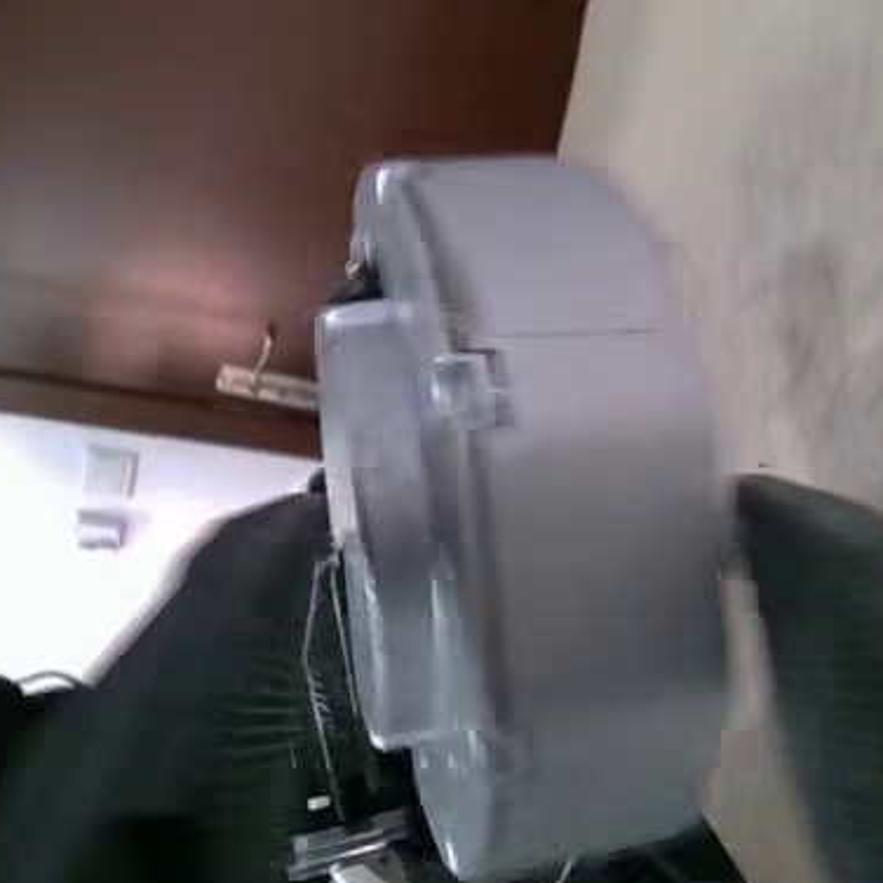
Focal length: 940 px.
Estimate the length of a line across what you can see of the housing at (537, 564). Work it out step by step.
Actual size: about 8.5 cm
Edge pixels: (482, 157), (577, 855)
Size in pixels = sqrt((577 - 482)^2 + (855 - 157)^2) = 704 px
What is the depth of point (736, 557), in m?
0.099
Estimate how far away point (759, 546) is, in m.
0.096
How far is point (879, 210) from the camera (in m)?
0.282
